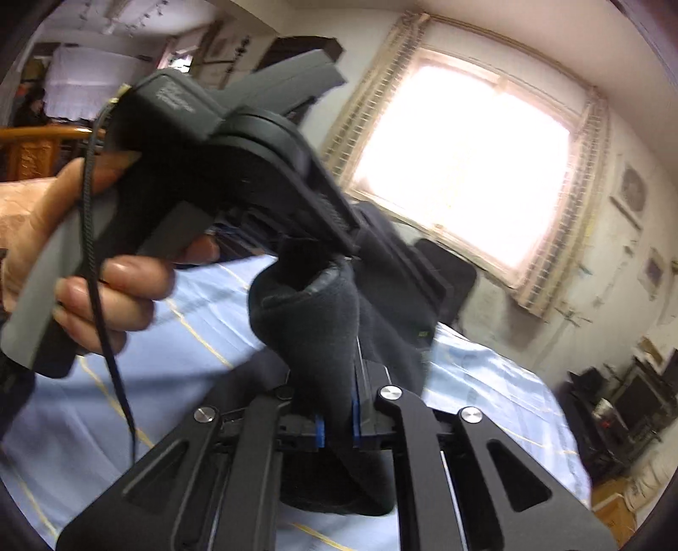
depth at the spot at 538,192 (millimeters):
1019
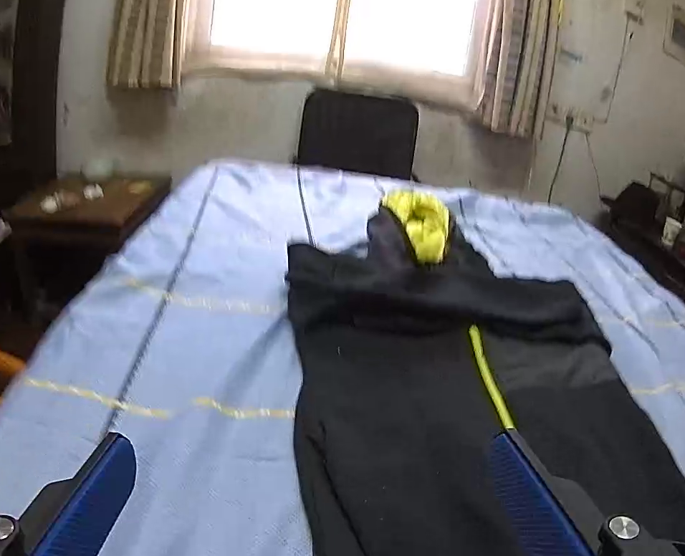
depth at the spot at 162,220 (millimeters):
576
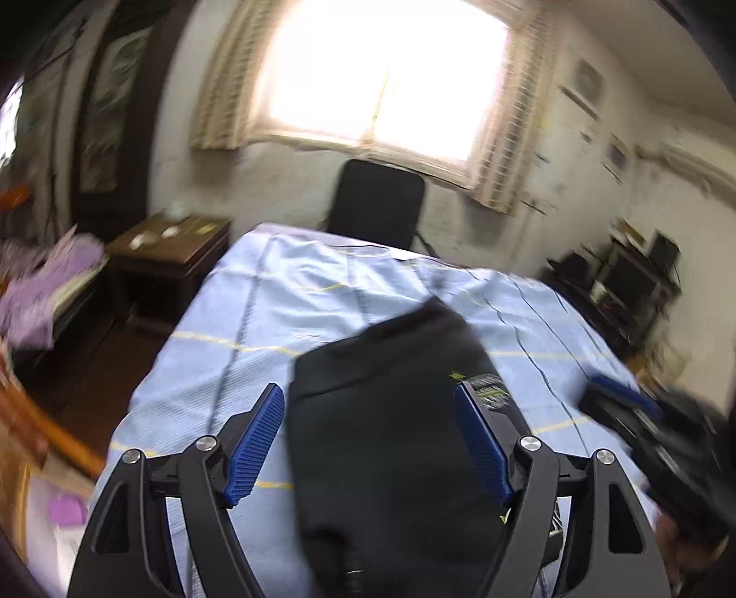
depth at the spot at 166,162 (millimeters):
1018
